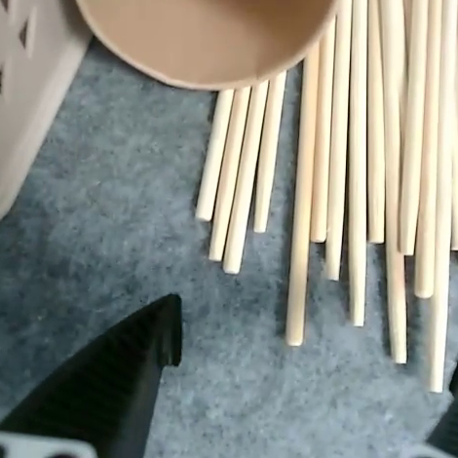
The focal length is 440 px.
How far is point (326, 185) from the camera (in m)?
0.152
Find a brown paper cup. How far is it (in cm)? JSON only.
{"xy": [196, 39], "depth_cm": 16.1}
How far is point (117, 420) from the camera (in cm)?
8.4
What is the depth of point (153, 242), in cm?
14.7
